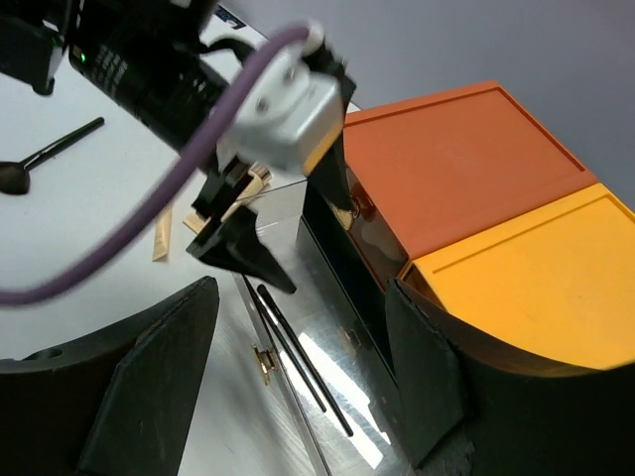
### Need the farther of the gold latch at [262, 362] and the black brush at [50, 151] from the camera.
The black brush is deeper.

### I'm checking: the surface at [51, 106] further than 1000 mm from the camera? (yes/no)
No

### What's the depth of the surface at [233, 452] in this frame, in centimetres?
Around 41.5 cm.

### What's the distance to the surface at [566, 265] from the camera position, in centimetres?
About 31.8 cm.

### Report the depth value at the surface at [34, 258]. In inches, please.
The camera is 19.6 in from the surface at [34, 258].

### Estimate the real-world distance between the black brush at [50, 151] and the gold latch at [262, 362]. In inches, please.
approx 19.5 in

